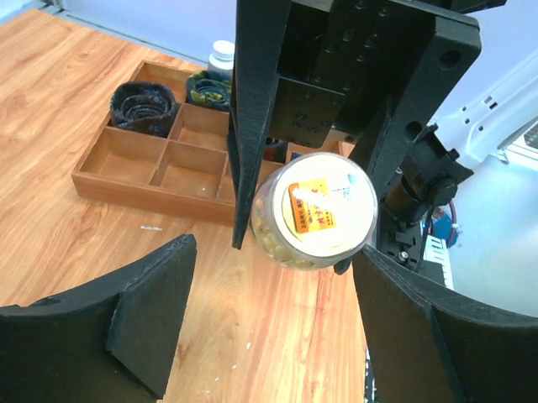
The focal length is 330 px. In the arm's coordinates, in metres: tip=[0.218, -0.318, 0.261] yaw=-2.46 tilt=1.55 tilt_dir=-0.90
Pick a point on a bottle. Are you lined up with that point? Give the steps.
Bottle: pixel (313, 210)
Going straight down, the gripper lands at: (272, 245)
Gap right in the picture ≈ 0.007 m
Gap up in the picture ≈ -0.008 m, after correcting for the viewing angle (in raw pixels, the point is above the landing spot)
Picture right, in the arm's axes = (cos(yaw), sin(yaw)) = (cos(-2.46), sin(-2.46)) = (-0.777, -0.630)
Picture up, in the arm's axes = (-sin(yaw), cos(yaw)) = (0.630, -0.777)
Move = gap right · picture right + gap up · picture up = 0.007 · (-0.777, -0.630) + (-0.008) · (0.630, -0.777) = (-0.010, 0.002) m
Goal = tip + move = (0.218, -0.318) + (-0.010, 0.002) = (0.208, -0.316) m
Distance to move = √((-0.010)² + 0.002²) = 0.010 m
Lined up (within 0.02 m)? 0.010 < 0.02, so yes
